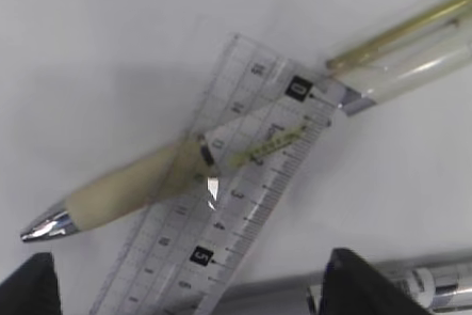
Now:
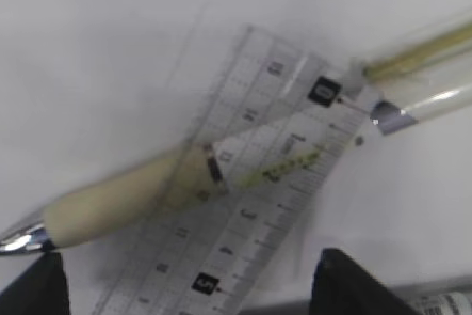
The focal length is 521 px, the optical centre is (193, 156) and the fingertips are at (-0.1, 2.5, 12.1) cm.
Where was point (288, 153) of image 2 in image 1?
[270, 140]
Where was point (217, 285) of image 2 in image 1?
[212, 257]
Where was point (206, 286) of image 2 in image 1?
[202, 258]
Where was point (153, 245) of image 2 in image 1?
[156, 222]
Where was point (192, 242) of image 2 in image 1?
[190, 219]
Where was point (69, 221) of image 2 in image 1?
[87, 207]
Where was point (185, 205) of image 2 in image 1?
[184, 186]
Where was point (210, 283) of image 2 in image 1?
[205, 255]
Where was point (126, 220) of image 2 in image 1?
[134, 203]
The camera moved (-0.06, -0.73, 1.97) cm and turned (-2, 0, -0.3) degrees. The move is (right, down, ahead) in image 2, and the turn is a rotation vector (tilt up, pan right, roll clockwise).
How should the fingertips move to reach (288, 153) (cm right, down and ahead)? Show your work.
Match in image 1: (270, 140)
Lens distortion: small
Without the rotation = (270, 140) rotated by (2, 0, 0.3) degrees = (270, 122)
Shift in y = 122 − 153 = -31 px
Pixels from centre = 122 − 156 = -34 px
Depth = (focal length × move down − pixels from centre × move ahead) / shift = (521 × (-0.73) − (-34) × 1.97) / (-31) = (-380.33 − (-66.98)) / (-31) = -313.35 / (-31) = 10.1 cm
Right of the camera = (x − centre x) × depth / focal length = (288 − 193) × 10.1 / 521 = 1.8 cm
Down from the camera = (y − centre y) × depth / focal length = (153 − 156) × 10.1 / 521 = -0.1 cm
Offset = (right, down, depth) − fingertips = (1.8, -0.1, 10.1) − (-0.1, 2.5, 12.1) = (1.9, -2.6, -2.0) cm
If I closed now, would that point be between the fingertips? no
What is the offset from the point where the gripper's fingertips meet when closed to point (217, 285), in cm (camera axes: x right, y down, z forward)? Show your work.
Match in image 1: (212, 257)
Lens distortion: small
Without the rotation = (212, 257) rotated by (2, 0, 0.3) degrees = (211, 238)
Shift in y = 238 − 285 = -47 px
Pixels from centre = 238 − 156 = 82 px
Depth = (focal length × move down − pixels from centre × move ahead) / shift = (521 × (-0.73) − 82 × 1.97) / (-47) = (-380.33 − 161.54) / (-47) = -541.87 / (-47) = 11.5 cm
Right of the camera = (x − centre x) × depth / focal length = (217 − 193) × 11.5 / 521 = 0.5 cm
Down from the camera = (y − centre y) × depth / focal length = (285 − 156) × 11.5 / 521 = 2.8 cm
Offset = (right, down, depth) − fingertips = (0.5, 2.8, 11.5) − (-0.1, 2.5, 12.1) = (0.6, 0.3, -0.6) cm
If I closed now, would that point be between the fingertips? yes
